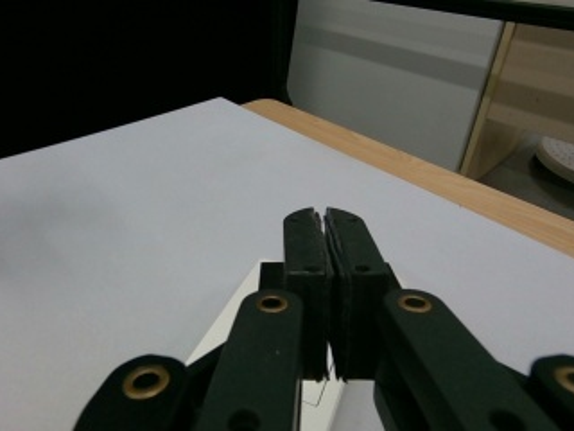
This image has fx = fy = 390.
Is point 465,155 nearer the camera than point 501,175 is? Format: JSON -> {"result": true}
For this photo, is point 567,49 or point 139,124 closer to the camera? Format: JSON -> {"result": "point 139,124"}
Does point 488,149 or point 237,146 sit farther from the camera? Format: JSON -> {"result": "point 488,149"}
Compute the norm of the vector from point 501,175 to point 139,124. I need it in inches. No need to be exact. Format: JSON -> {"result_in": 63}
I'd like to know the distance between point 465,155 and point 488,149. I need it in inches. No need to be exact. Format: JSON -> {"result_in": 7}
Estimate the distance that separates point 567,49 and point 237,146. I need it in inches. No need to be exact. Format: JSON -> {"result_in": 46}
